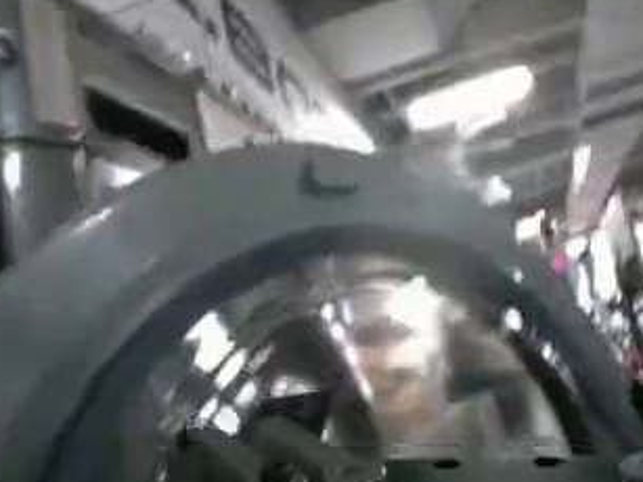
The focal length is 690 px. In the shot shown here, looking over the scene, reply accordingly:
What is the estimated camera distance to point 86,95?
0.552 m

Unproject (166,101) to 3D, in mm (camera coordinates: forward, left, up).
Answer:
(656, 135, 125)

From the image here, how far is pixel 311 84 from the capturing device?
17.488ft

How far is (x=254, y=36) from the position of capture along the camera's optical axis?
14.080 ft

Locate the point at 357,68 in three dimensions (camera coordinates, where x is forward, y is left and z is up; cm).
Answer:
(619.3, -33.2, 153.5)

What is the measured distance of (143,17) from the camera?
9.404 feet

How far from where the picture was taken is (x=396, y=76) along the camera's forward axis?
6582mm

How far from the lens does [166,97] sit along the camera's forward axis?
65.8cm

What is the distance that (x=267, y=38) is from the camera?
14.880 ft

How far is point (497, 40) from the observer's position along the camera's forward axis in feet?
21.762

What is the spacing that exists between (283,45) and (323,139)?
74.5 centimetres

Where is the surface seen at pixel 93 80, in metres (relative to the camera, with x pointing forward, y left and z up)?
(0.570, 0.170, 0.123)

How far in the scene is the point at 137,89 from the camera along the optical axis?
621mm
